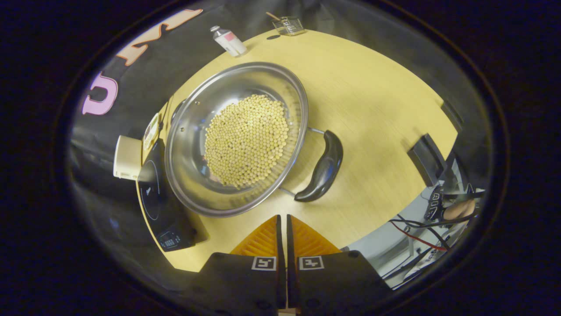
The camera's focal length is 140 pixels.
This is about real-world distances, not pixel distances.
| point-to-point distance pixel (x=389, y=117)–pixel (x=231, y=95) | 31.5 cm |
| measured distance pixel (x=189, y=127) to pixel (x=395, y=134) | 39.9 cm |
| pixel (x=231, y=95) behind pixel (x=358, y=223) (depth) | 9.6 cm |
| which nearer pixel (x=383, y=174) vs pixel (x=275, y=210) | Pixel (x=383, y=174) |
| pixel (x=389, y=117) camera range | 17.5 cm |
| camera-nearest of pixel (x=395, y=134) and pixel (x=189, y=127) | Pixel (x=395, y=134) |
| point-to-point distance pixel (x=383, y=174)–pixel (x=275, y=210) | 18.0 cm |
